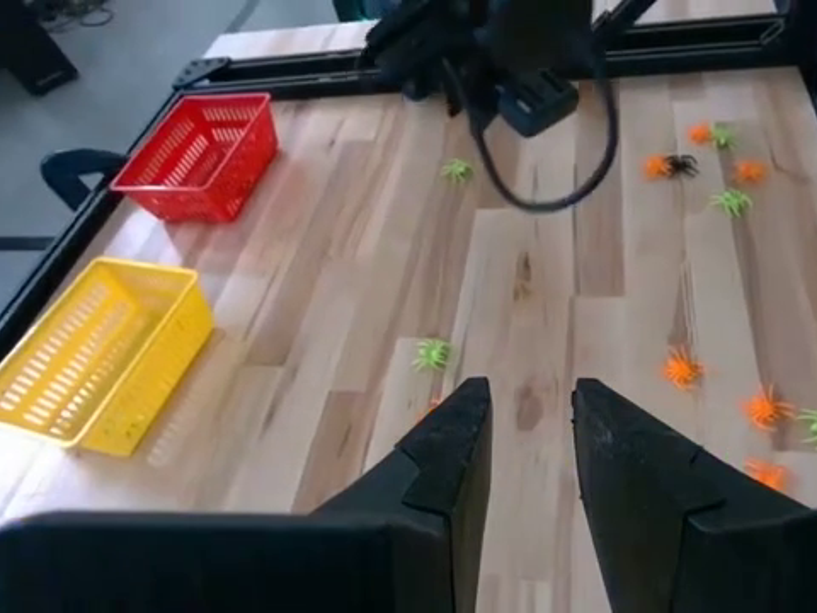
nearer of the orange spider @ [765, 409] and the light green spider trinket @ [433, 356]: the orange spider
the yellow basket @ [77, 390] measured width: 16.9 centimeters
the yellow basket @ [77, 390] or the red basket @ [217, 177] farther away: the red basket
